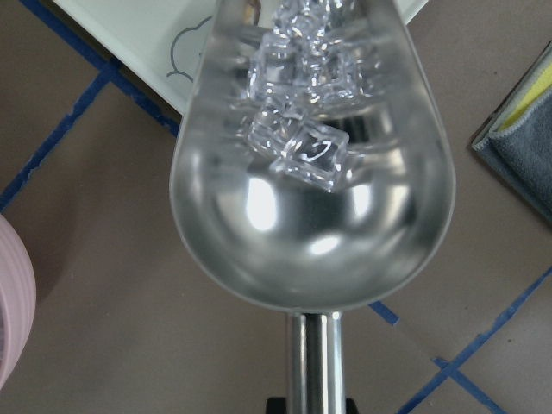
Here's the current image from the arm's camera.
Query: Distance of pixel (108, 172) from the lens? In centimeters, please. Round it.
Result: 33cm
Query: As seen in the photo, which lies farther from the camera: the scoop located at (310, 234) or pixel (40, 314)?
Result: Pixel (40, 314)
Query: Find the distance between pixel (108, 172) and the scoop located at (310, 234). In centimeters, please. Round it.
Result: 24cm
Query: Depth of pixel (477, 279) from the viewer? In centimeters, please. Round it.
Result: 36cm
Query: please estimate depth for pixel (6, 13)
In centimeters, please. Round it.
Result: 30cm
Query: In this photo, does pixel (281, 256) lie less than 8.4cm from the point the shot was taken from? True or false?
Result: False
